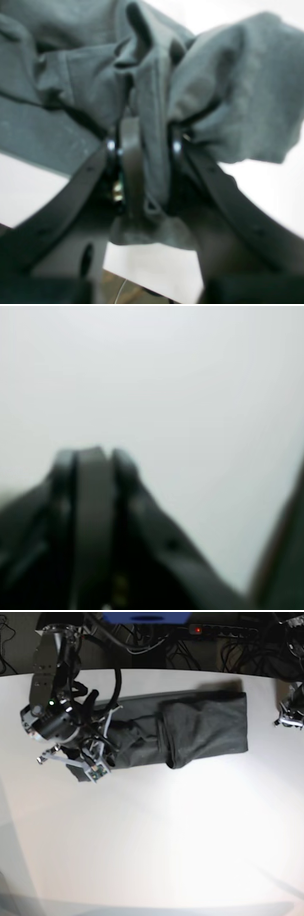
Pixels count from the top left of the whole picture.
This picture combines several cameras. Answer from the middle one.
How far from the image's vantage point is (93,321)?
0.446 ft

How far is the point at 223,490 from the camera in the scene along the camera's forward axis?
158 millimetres

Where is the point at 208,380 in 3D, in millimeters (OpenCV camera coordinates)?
(17, -25, 153)

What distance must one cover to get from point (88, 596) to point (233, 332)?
0.102 meters

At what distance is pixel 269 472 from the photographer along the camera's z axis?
165mm

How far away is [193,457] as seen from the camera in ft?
0.501

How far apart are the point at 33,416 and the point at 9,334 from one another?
0.024 m

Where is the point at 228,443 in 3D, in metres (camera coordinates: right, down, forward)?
(0.025, -0.004, 0.158)

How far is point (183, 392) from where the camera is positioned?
0.492ft

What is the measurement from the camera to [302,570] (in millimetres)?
169

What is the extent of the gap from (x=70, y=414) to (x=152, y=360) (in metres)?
0.031

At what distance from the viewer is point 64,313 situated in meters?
0.132

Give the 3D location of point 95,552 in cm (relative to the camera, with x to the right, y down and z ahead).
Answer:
(-1.2, 2.0, 9.5)

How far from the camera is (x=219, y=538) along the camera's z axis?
158mm

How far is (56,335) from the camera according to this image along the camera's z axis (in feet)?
0.431
